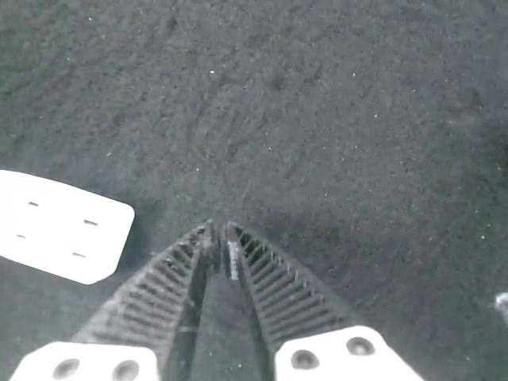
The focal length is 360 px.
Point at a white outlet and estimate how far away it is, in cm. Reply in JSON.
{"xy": [64, 230], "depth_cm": 12.7}
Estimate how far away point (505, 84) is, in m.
0.151
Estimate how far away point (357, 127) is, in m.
0.148
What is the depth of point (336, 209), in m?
0.146
